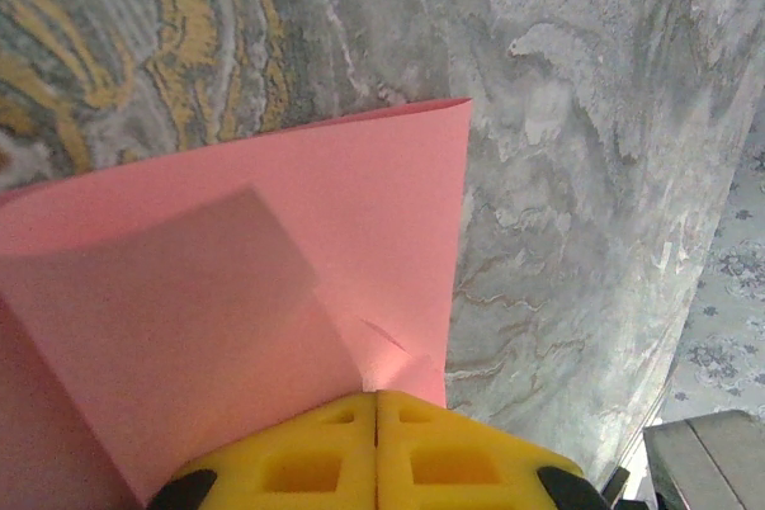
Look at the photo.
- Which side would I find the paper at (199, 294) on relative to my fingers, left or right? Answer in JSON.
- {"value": "left"}
